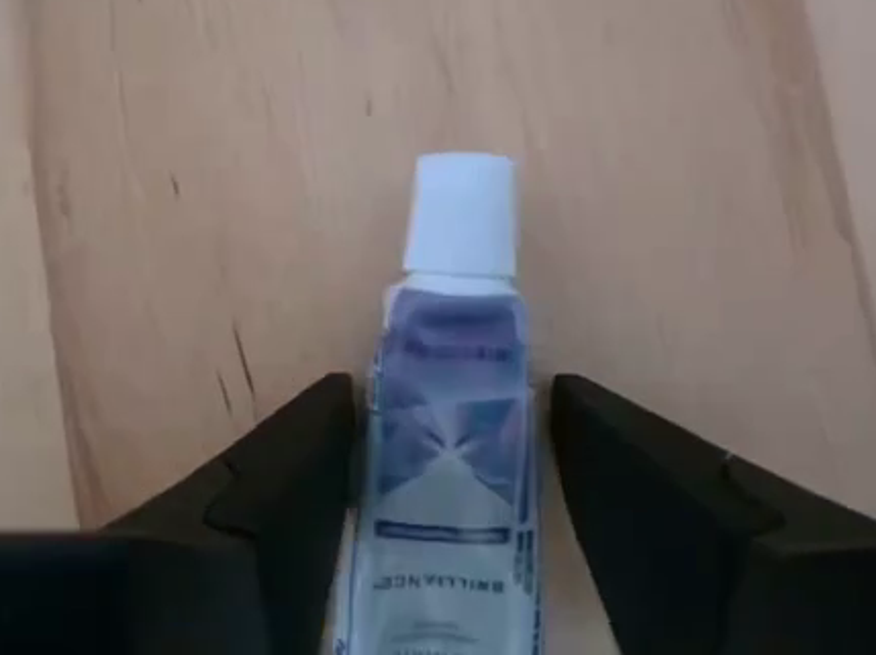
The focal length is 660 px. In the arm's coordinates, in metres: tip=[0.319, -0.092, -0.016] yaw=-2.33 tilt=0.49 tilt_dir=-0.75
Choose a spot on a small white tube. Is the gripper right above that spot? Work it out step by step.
Small white tube: at (448, 439)
Where the gripper would land: (456, 409)
Gap right in the picture ≈ -0.004 m
Gap up in the picture ≈ -0.003 m
Picture right, in the arm's axes = (cos(yaw), sin(yaw)) = (cos(-2.33), sin(-2.33)) = (-0.688, -0.725)
Picture up, in the arm's axes = (-sin(yaw), cos(yaw)) = (0.725, -0.688)
Move = gap right * picture right + gap up * picture up = -0.004 * (-0.688, -0.725) + (-0.003) * (0.725, -0.688) = (0.001, 0.005) m
Target = tip + move = (0.319, -0.092) + (0.001, 0.005) = (0.320, -0.087) m
Length of the move = sqrt(0.001^2 + 0.005^2) = 0.005 m
Lined up (within 0.02 m)? 0.005 < 0.02, so yes
